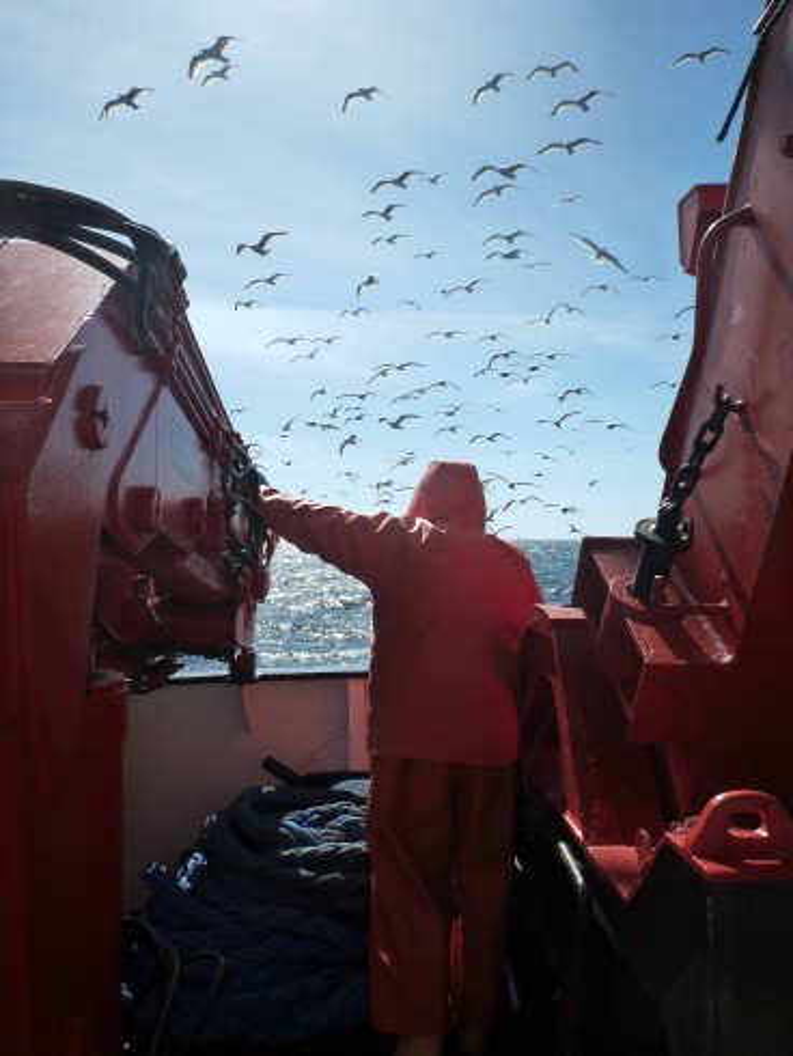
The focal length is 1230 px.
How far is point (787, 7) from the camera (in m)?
2.516
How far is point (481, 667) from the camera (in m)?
3.723
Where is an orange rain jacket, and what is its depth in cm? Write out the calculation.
Location: (429, 615)
Endpoints: (388, 513), (490, 766)
Apparent size = sqrt((490 - 388)^2 + (766 - 513)^2) = 273 px
True size ≈ 82.6 cm
Distance = focal length * true size / apparent size = 1230 * 82.6 / 273 = 372.2 cm
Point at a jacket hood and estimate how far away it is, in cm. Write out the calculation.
Location: (451, 494)
Endpoints: (416, 488), (485, 505)
Apparent size = sqrt((485 - 416)^2 + (505 - 488)^2) = 71 px
True size ≈ 22.6 cm
Distance = focal length * true size / apparent size = 1230 * 22.6 / 71 = 391.5 cm
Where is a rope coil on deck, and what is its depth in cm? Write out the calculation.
Location: (266, 919)
Endpoints: (201, 1039), (348, 781)
Apparent size = sqrt((348 - 201)^2 + (1039 - 781)^2) = 297 px
True size ≈ 94.0 cm
Distance = focal length * true size / apparent size = 1230 * 94.0 / 297 = 389.3 cm
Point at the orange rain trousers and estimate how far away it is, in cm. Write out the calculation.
Location: (438, 893)
Endpoints: (434, 1033), (442, 763)
Apparent size = sqrt((442 - 434)^2 + (1033 - 763)^2) = 270 px
True size ≈ 80.3 cm
Distance = focal length * true size / apparent size = 1230 * 80.3 / 270 = 365.8 cm
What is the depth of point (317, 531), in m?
3.676
